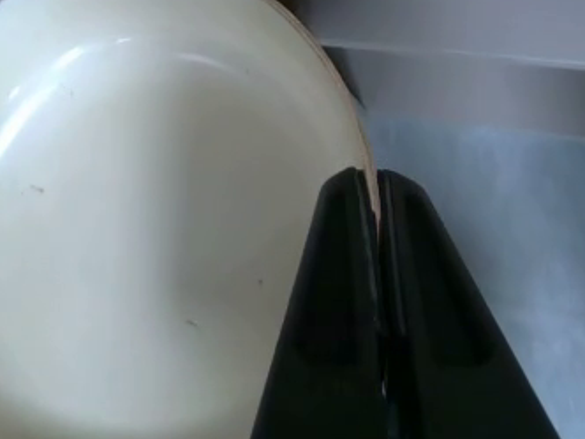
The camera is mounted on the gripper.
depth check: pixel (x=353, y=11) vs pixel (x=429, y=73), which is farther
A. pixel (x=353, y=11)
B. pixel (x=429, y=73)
B

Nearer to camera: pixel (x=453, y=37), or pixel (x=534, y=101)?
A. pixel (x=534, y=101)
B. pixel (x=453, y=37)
B

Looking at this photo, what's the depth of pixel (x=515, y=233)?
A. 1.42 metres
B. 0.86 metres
B

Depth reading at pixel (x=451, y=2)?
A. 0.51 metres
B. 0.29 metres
A

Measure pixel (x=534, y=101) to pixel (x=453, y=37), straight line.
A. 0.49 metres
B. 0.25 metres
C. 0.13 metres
B

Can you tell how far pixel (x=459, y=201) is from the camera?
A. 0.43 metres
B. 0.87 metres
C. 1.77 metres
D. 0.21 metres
B

